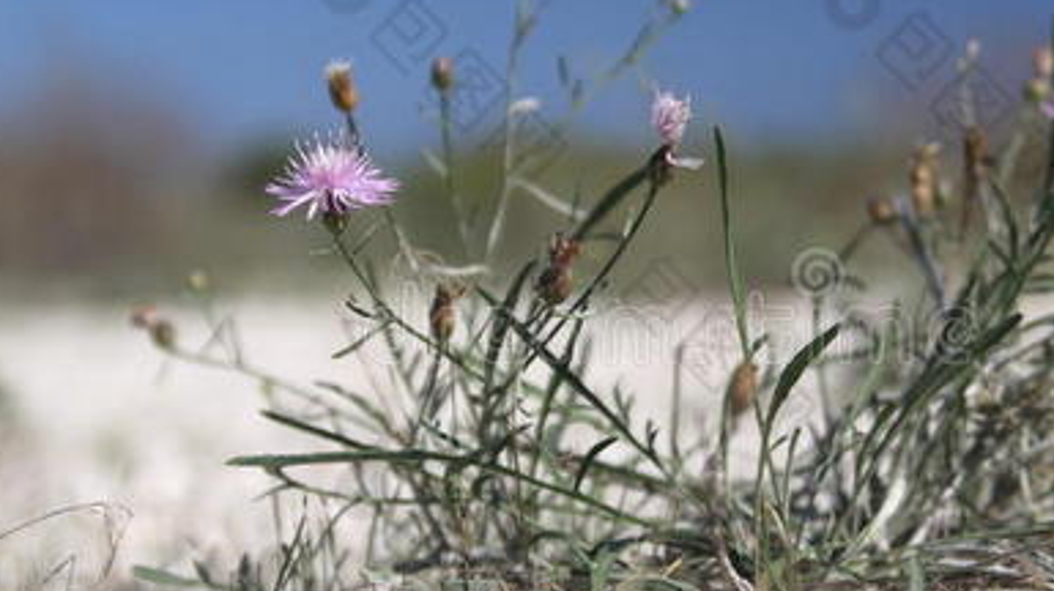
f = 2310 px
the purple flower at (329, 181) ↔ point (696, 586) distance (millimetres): 127
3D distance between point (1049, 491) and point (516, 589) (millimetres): 143
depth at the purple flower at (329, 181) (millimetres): 492
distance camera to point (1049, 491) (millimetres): 589
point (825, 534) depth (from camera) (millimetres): 545
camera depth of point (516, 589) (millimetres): 539
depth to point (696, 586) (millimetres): 532
